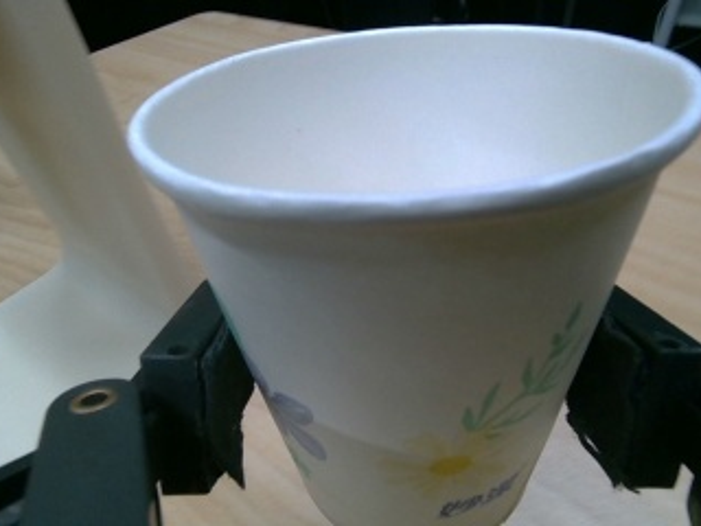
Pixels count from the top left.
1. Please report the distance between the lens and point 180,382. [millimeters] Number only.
68
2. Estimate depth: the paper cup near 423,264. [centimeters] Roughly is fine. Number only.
4
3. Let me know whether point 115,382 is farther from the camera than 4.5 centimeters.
yes
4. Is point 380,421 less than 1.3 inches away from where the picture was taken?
no
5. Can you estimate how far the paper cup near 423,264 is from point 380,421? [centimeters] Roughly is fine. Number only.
3
